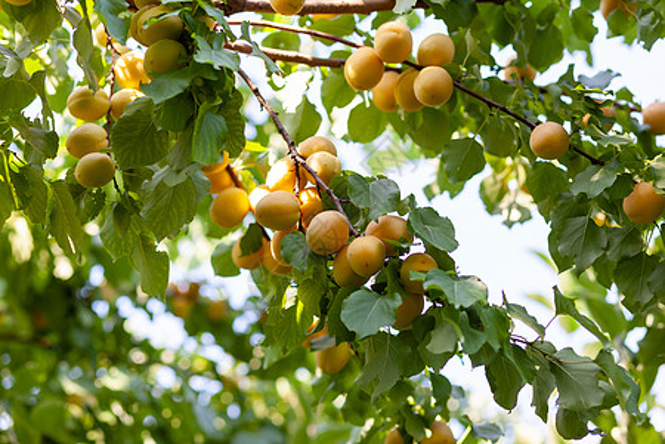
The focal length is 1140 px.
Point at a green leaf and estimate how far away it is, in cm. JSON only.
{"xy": [138, 136], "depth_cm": 99.6}
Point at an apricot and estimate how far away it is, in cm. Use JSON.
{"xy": [278, 210], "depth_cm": 99.7}
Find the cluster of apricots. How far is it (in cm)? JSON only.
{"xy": [408, 80], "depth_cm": 122.6}
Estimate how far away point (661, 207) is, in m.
1.074
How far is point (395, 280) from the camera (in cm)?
93.3
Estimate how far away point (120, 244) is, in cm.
114.6
